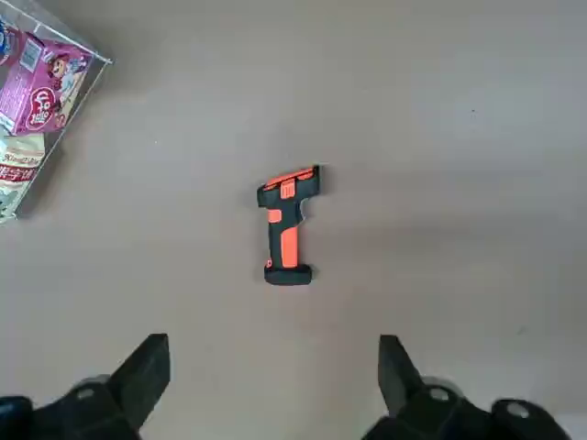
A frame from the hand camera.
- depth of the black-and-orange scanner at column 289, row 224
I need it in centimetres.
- Roughly 55.2 centimeters.
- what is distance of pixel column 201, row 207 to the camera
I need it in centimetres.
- Roughly 59.6 centimeters.
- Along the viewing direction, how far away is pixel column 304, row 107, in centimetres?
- Roughly 56.2 centimeters.
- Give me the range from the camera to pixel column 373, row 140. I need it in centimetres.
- Roughly 56.8 centimeters.
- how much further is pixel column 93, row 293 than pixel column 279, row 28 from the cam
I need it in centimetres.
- Roughly 8.8 centimeters.
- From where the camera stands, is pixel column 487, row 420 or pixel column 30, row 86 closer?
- Pixel column 487, row 420.
